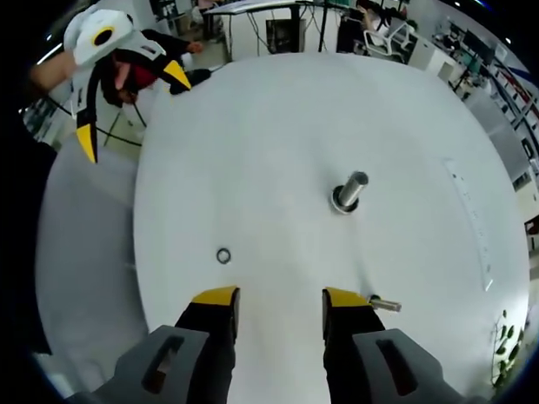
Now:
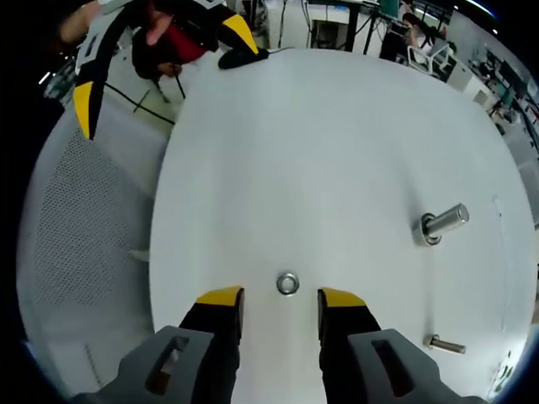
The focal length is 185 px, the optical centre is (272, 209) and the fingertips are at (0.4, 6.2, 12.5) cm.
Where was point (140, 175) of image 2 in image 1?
[120, 196]
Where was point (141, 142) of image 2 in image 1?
[117, 169]
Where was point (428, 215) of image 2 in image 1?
[341, 187]
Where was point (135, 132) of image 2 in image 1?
[109, 162]
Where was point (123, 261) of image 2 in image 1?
[115, 270]
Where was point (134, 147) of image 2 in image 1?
[112, 174]
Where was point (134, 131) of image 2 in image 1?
[109, 161]
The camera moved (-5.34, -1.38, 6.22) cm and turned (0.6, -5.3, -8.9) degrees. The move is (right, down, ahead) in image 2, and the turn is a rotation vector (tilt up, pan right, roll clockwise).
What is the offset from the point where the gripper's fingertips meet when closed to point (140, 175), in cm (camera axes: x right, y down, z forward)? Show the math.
Match in image 1: (120, 196)
Lens distortion: too large to triangulate
Depth by eye ≈ 18.5 cm
Right of the camera ≈ -16.5 cm
Down from the camera ≈ -4.3 cm
Offset = (right, down, depth) - fingertips = (-16.5, -4.3, 18.5) - (0.4, 6.2, 12.5) = (-16.9, -10.5, 6.0) cm
Between the fingers? no
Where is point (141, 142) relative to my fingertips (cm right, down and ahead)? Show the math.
Match in image 1: (117, 169)
Lens distortion: too large to triangulate
Depth by eye ≈ 18.6 cm
Right of the camera ≈ -17.3 cm
Down from the camera ≈ -8.9 cm
Offset = (right, down, depth) - fingertips = (-17.3, -8.9, 18.6) - (0.4, 6.2, 12.5) = (-17.7, -15.1, 6.1) cm
Between the fingers? no
